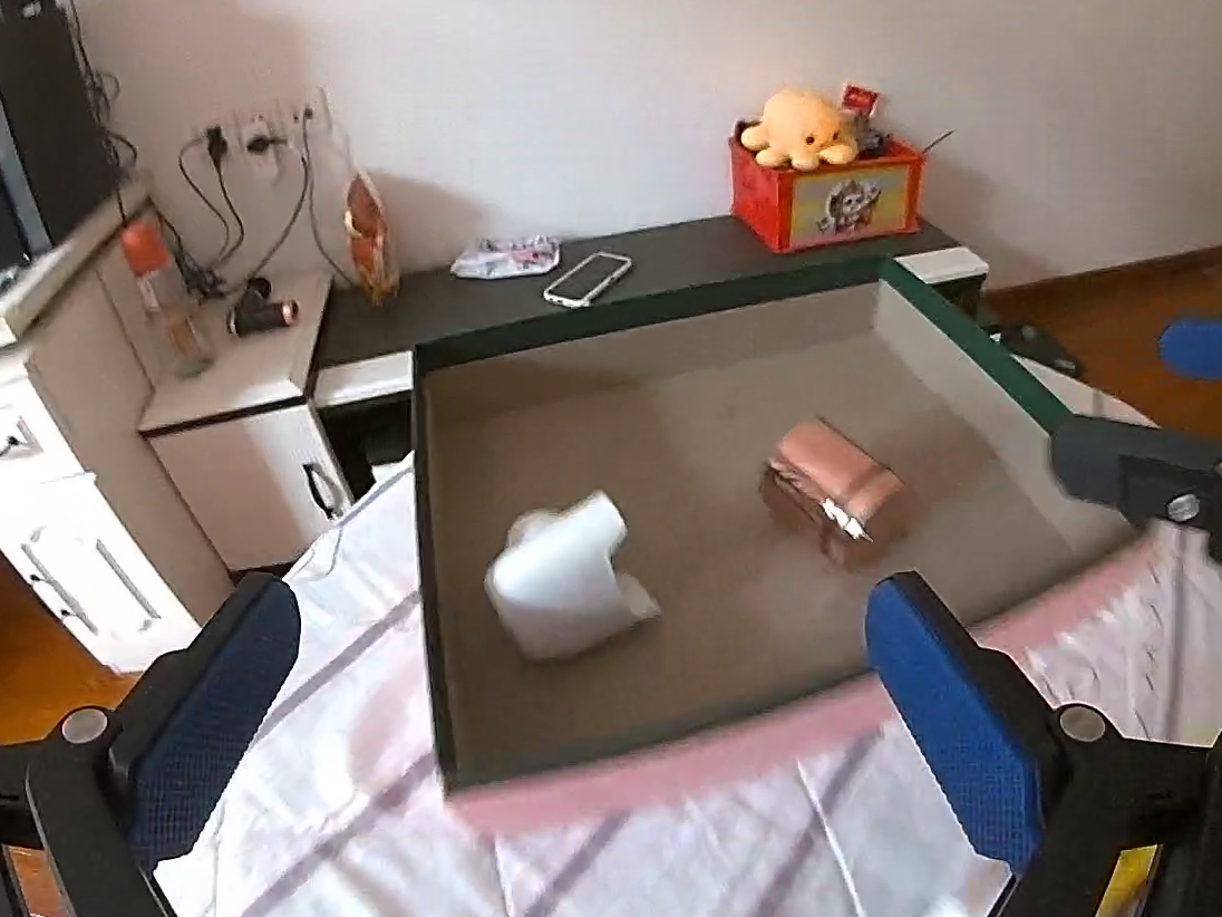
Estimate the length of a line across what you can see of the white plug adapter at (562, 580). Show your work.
Physical size ≈ 4.6 cm
Endpoints: (494, 609), (617, 559)
Size in the image = √((617 − 494)² + (609 − 559)²) = 133 px
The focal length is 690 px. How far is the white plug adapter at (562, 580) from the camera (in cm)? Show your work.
Distance from the camera = focal length × physical size / size in the image = 690 × 4.6 / 133 = 23.9 cm
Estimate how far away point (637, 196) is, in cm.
128.8
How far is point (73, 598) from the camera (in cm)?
87.7
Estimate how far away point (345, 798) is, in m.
0.21
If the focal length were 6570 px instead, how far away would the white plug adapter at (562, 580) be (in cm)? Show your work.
Distance from the camera = focal length × physical size / size in the image = 6570 × 4.6 / 133 = 227.2 cm
